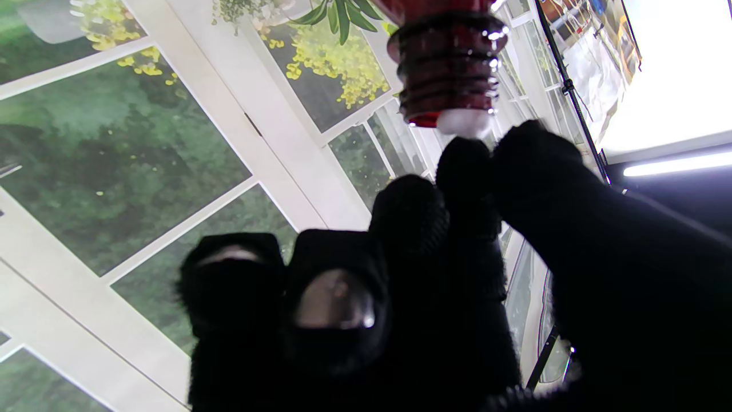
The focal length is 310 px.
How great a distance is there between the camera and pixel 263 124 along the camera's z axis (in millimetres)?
465

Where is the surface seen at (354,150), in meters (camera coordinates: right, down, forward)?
(-0.034, -0.097, 0.566)

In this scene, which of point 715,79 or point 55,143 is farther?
point 715,79

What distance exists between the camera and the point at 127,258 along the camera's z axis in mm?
363

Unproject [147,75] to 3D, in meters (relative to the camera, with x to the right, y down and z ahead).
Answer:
(-0.280, -0.157, 0.381)

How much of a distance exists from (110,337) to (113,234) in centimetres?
11.7

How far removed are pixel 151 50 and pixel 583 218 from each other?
0.492 metres

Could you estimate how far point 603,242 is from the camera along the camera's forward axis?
2.40 inches

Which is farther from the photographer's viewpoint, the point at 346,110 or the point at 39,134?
the point at 346,110

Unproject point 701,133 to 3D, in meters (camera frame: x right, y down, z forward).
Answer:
(3.033, -0.654, 2.834)

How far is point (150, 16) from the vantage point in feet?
1.262

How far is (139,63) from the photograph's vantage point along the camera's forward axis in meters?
0.377

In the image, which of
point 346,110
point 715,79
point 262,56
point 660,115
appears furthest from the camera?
point 660,115

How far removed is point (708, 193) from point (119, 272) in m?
3.794

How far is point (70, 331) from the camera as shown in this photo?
332mm

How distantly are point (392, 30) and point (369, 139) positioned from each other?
0.233 metres

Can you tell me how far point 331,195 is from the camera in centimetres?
53.4

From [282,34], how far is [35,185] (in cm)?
36.1

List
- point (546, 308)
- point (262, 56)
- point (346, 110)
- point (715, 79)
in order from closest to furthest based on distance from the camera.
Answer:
point (262, 56), point (346, 110), point (546, 308), point (715, 79)

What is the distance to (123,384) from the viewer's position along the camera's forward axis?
359 millimetres

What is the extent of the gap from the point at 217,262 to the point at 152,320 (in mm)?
409

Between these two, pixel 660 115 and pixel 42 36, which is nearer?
pixel 42 36

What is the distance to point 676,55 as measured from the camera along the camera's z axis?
2.659 m
